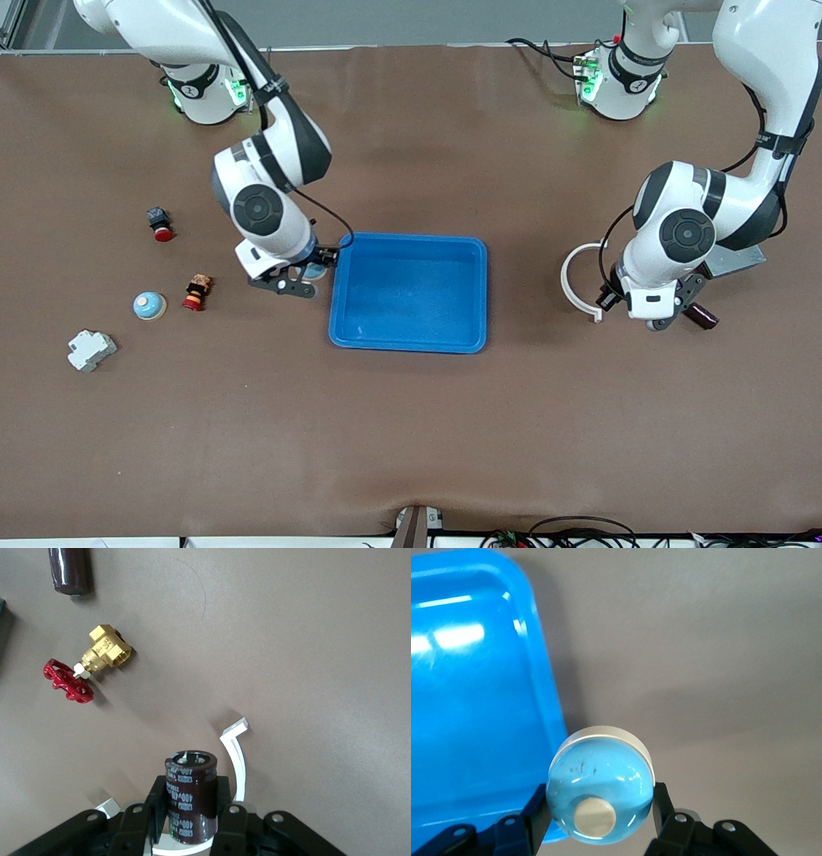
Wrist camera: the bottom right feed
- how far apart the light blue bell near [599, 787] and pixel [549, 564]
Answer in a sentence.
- The direct distance between the light blue bell near [599, 787] and pixel [549, 564] works out to 18.3 cm.
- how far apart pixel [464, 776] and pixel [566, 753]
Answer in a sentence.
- The direct distance between pixel [464, 776] and pixel [566, 753] works out to 18.2 cm.
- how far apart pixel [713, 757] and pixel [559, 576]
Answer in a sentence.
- The direct distance between pixel [713, 757] and pixel [559, 576] works out to 23.0 cm.
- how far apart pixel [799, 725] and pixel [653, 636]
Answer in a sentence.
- The direct distance between pixel [799, 725] and pixel [653, 636] works out to 18.3 cm.
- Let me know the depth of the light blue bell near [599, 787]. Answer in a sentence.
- The light blue bell near [599, 787] sits 12.0 cm from the camera.
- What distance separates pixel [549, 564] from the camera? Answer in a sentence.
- From where the picture was taken, pixel [549, 564] is about 20.4 cm away.
